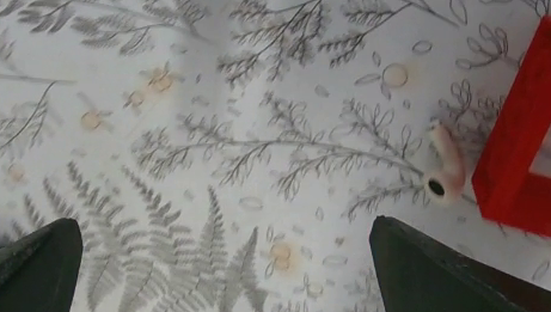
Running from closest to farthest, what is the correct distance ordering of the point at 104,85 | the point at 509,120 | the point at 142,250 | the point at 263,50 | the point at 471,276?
the point at 471,276 < the point at 509,120 < the point at 263,50 < the point at 104,85 < the point at 142,250

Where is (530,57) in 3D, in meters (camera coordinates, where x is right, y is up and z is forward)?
(0.084, 0.033, 0.180)

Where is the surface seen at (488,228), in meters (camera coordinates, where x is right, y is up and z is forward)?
(0.084, -0.029, 0.214)

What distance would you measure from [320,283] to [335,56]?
0.104 m

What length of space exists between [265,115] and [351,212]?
0.181ft

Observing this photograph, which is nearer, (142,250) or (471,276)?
(471,276)

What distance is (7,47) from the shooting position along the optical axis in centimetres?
22.7

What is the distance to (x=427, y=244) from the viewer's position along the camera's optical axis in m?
0.119

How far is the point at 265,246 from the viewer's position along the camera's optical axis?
23.8cm

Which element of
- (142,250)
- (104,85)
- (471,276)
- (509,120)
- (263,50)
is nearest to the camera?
(471,276)

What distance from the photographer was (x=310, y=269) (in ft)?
0.782

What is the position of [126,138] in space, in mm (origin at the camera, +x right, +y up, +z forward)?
(-69, 8, 232)

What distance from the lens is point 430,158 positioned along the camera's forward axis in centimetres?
20.8

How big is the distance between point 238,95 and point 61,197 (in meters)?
0.111

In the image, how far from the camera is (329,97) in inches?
8.12

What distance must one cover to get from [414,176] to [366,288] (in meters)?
0.059

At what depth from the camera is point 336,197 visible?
0.729ft

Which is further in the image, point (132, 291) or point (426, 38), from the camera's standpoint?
point (132, 291)

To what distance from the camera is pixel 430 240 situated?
123mm

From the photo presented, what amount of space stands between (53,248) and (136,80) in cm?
11.4

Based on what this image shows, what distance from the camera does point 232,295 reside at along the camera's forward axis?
0.832 ft

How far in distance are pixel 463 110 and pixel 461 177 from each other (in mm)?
25

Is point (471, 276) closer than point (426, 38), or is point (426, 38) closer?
point (471, 276)
